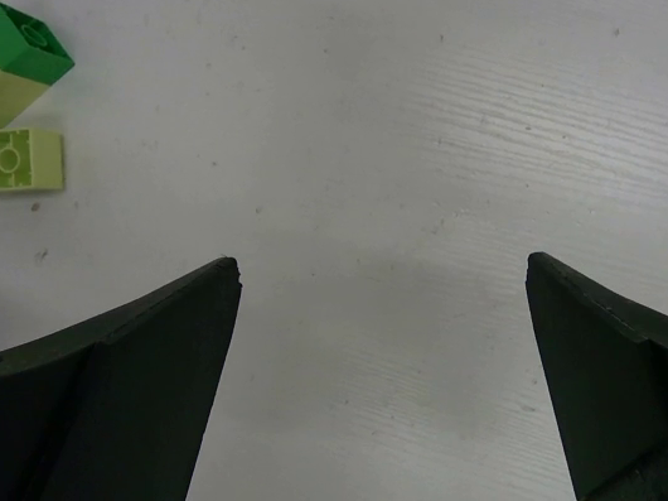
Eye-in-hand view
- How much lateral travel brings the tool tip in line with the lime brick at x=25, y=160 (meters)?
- My estimate is 0.187 meters left.
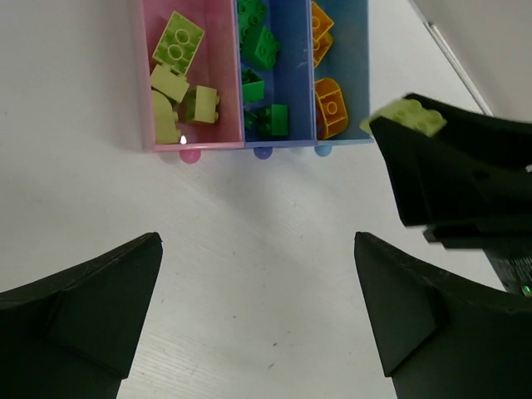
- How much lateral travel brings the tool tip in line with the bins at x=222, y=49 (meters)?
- My estimate is 0.035 meters left.
